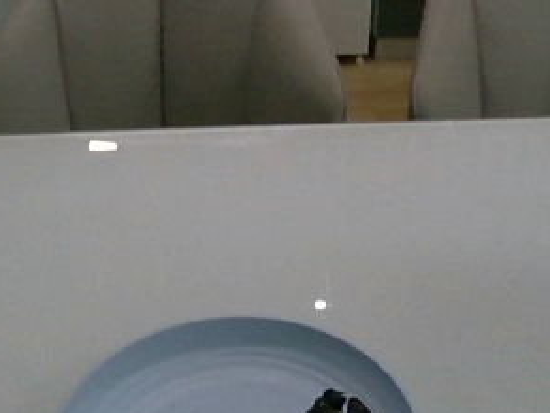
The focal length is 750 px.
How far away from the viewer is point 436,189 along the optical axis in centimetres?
70.2

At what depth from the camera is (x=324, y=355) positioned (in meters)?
0.469

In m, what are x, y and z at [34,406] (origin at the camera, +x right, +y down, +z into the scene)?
(-0.146, 0.122, 0.448)

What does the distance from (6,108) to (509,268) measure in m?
0.648

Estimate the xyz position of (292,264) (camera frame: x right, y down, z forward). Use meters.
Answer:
(0.014, 0.046, 0.592)

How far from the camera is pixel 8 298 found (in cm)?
55.3

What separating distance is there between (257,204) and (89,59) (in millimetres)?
424

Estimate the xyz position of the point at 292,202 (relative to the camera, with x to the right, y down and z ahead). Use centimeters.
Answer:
(1.6, -0.3, 68.5)

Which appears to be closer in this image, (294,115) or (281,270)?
(281,270)

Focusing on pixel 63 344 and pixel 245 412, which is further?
pixel 63 344

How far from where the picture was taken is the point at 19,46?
950 mm

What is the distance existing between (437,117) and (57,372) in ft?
1.974

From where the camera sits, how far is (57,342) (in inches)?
19.83

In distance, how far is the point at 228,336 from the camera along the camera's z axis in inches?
19.15

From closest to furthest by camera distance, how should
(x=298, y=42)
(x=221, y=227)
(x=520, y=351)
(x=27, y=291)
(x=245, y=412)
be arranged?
(x=245, y=412) < (x=520, y=351) < (x=27, y=291) < (x=221, y=227) < (x=298, y=42)

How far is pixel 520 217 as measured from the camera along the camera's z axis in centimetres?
65.1

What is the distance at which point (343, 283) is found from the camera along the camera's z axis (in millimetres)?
566

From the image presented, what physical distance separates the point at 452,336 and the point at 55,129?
64.8 cm

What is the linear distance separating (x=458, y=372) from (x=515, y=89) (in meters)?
0.622

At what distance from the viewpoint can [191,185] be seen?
0.719m

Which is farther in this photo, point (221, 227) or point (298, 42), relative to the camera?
point (298, 42)

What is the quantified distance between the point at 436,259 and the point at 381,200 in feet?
0.348

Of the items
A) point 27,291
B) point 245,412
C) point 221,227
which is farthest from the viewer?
point 221,227
